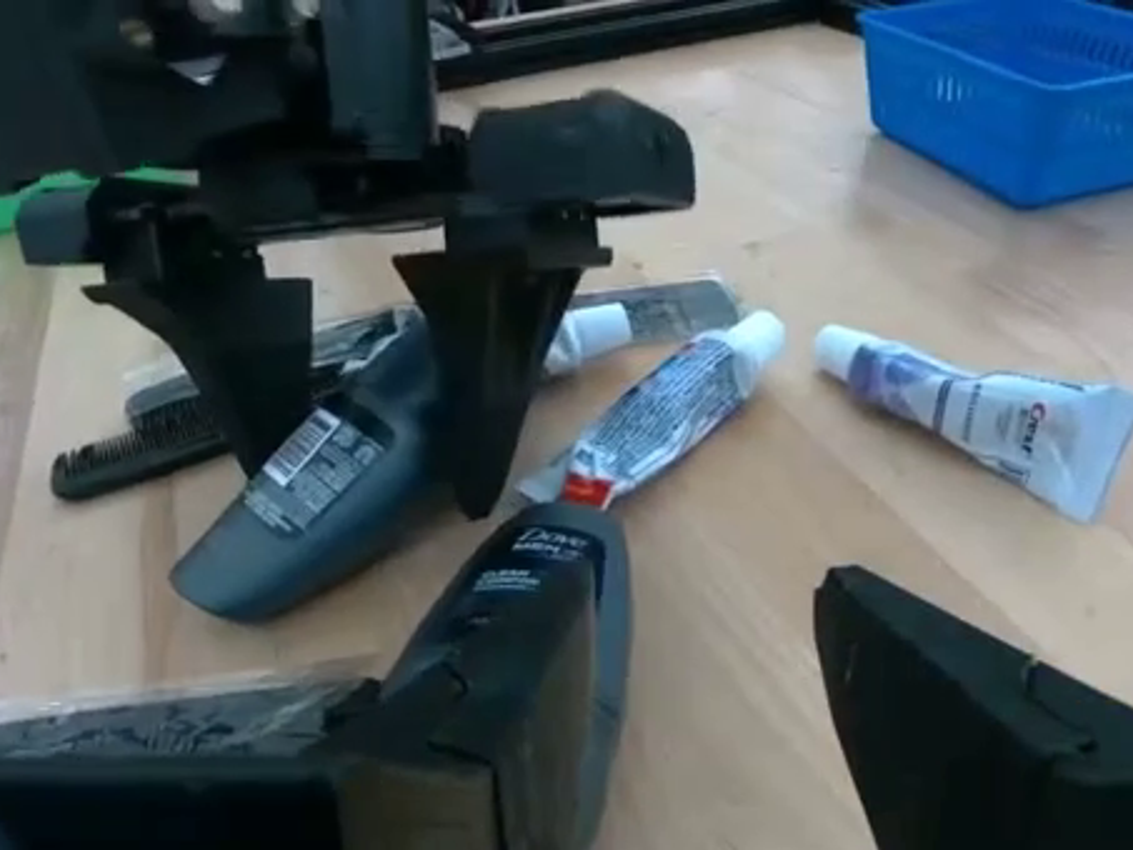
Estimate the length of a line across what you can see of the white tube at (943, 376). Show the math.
Physical size ≈ 9.2 cm
Endpoints: (845, 327), (1116, 463)
Size in the image = √((1116 - 845)² + (463 - 327)²) = 303 px
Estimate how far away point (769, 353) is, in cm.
26.6
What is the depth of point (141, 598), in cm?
22.1
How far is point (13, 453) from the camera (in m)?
0.273
